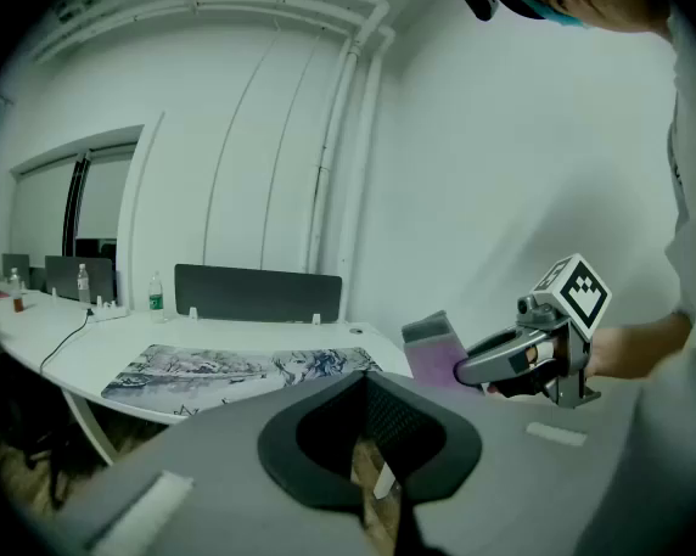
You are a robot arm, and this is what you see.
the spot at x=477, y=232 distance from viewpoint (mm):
545
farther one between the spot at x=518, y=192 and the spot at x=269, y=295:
spot at x=269, y=295
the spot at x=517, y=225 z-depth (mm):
425
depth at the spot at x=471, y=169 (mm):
560
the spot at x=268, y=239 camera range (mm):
912
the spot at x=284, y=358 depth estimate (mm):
567
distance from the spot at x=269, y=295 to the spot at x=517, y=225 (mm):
1006
